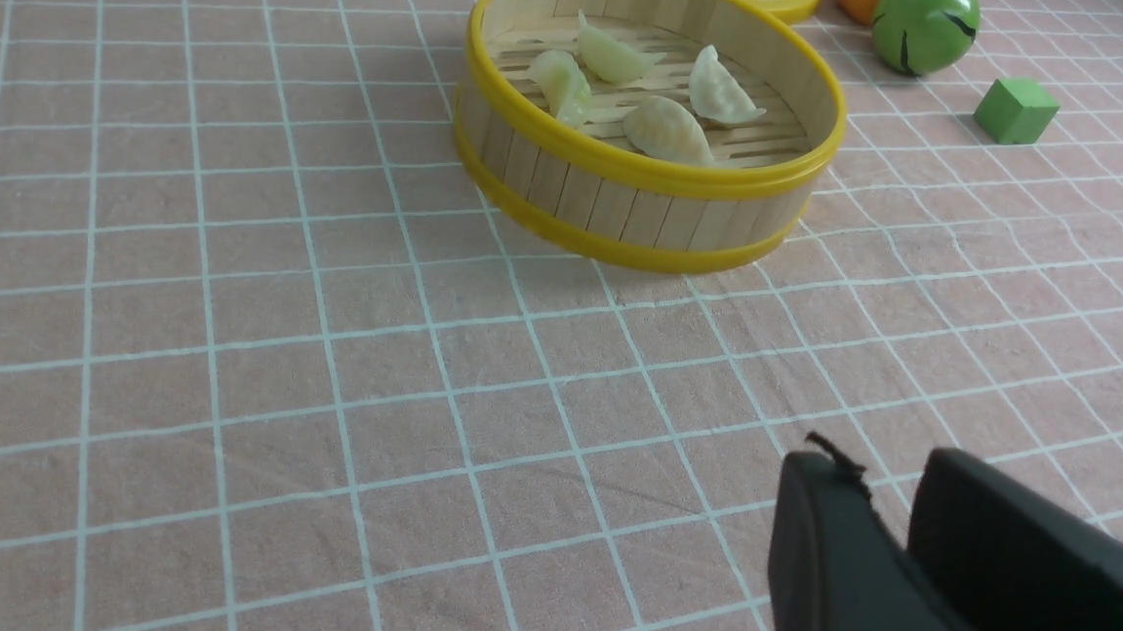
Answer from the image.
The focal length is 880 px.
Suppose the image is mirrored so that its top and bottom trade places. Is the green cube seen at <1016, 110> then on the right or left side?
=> right
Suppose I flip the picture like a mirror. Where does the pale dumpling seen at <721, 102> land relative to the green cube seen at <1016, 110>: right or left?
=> right
